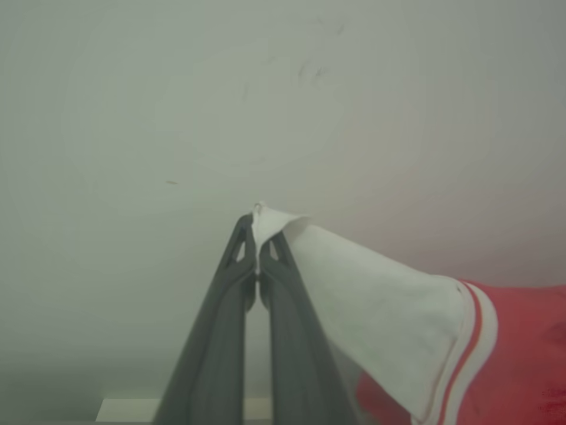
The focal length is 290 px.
[INFO] estimated depth of the spot at (x=216, y=120): 23.0 cm
[INFO] Distance (the spot at (x=72, y=275), the spot at (x=499, y=238)): 44.7 cm
[INFO] the spot at (x=499, y=238) z-depth: 29.3 cm
